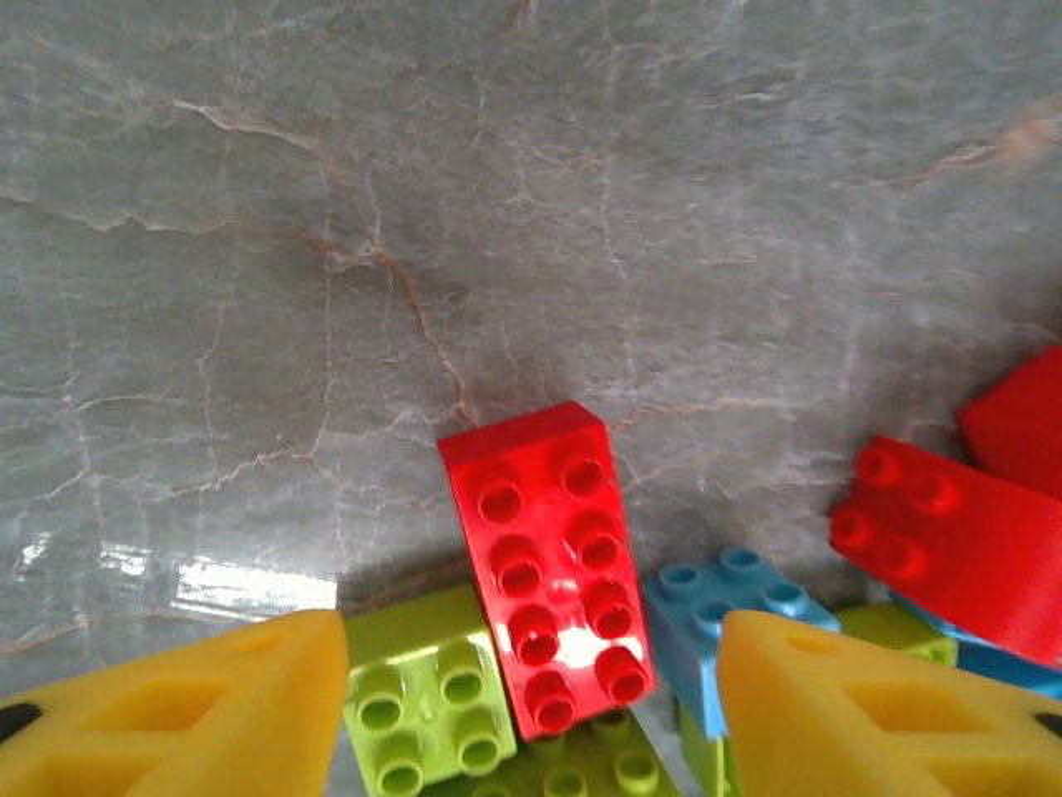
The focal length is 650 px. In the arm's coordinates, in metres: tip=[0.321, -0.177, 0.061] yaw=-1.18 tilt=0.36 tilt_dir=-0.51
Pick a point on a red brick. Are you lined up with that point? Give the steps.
Red brick: at (545, 568)
Where the gripper would land: (485, 548)
Gap right in the image ≈ 0.012 m
Gap up in the image ≈ -0.006 m
Image right, in the arm's axes = (cos(yaw), sin(yaw)) = (cos(-1.18), sin(-1.18)) = (0.381, -0.925)
Image up, in the arm's axes = (-sin(yaw), cos(yaw)) = (0.925, 0.381)
Move = gap right × image right + gap up × image up = 0.012 × (0.381, -0.925) + (-0.006) × (0.925, 0.381) = (-0.001, -0.013) m
Target = tip + move = (0.321, -0.177) + (-0.001, -0.013) = (0.320, -0.190) m
Distance to move = √((-0.001)² + (-0.013)²) = 0.013 m
Lined up (within 0.02 m)? 0.013 < 0.02, so yes
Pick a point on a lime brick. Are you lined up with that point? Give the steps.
Lime brick: at (423, 689)
Where the gripper would land: (485, 548)
Gap right in the image ≈ -0.013 m
Gap up in the image ≈ -0.029 m
Image right, in the arm's axes = (cos(yaw), sin(yaw)) = (cos(-1.18), sin(-1.18)) = (0.381, -0.925)
Image up, in the arm's axes = (-sin(yaw), cos(yaw)) = (0.925, 0.381)
Move = gap right × image right + gap up × image up = -0.013 × (0.381, -0.925) + (-0.029) × (0.925, 0.381) = (-0.032, 0.001) m
Target = tip + move = (0.321, -0.177) + (-0.032, 0.001) = (0.289, -0.176) m
Distance to move = √((-0.032)² + 0.001²) = 0.032 m
Lined up (within 0.02 m)? 0.032 ≥ 0.02, so no
